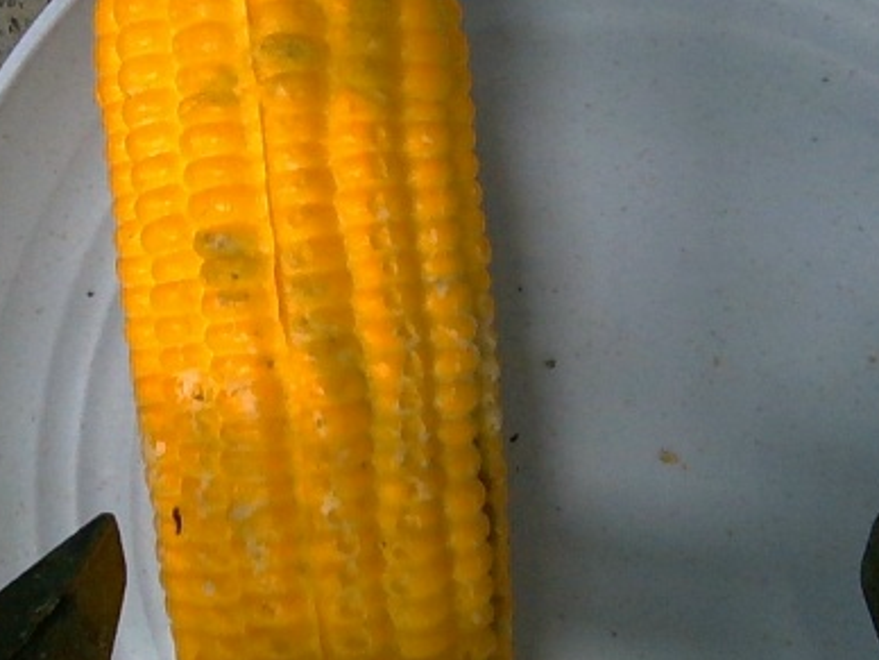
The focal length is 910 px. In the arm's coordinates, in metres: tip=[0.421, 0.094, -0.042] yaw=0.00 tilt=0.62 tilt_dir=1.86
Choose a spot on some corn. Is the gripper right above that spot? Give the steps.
Corn: at (300, 350)
Where the gripper would land: (480, 528)
Error right in the picture ≈ -0.020 m
Error up in the picture ≈ 0.020 m
Picture right, in the arm's axes = (cos(yaw), sin(yaw)) = (cos(0.00), sin(0.00)) = (1.000, 0.000)
Picture up, in the arm's axes = (-sin(yaw), cos(yaw)) = (0.000, 1.000)
Move = error right × picture right + error up × picture up = -0.020 × (1.000, 0.000) + 0.020 × (0.000, 1.000) = (-0.020, 0.020) m
Goal = tip + move = (0.421, 0.094) + (-0.020, 0.020) = (0.401, 0.114) m
Distance to move = √((-0.020)² + 0.020²) = 0.028 m
Lined up (within 0.02 m)? 0.028 ≥ 0.02, so no
